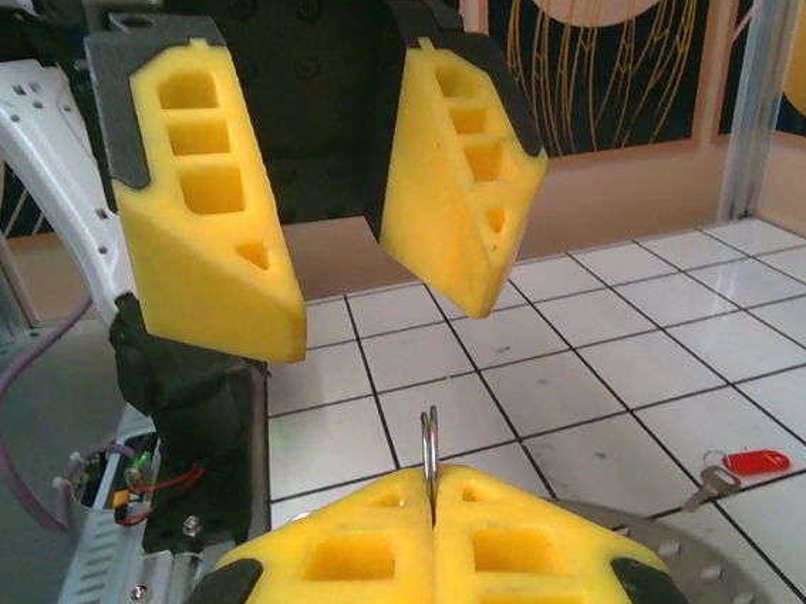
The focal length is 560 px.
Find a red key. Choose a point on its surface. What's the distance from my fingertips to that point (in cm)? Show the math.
Where the fingertips would meet: pixel (432, 500), depth ≈ 9.3 cm
Red key: pixel (766, 461), depth ≈ 40.7 cm
Ahead = object depth - fingertip depth = 40.7 - 9.3 = 31.4 cm
Right of the fingertips ≈ 25.2 cm
Down from the fingertips ≈ 8.9 cm
Distance = √(ahead² + right² + down²) = √(31.4² + 25.2² + 8.9²) = 41.2 cm
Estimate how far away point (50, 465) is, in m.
0.47
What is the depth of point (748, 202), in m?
0.85
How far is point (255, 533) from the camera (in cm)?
38.7
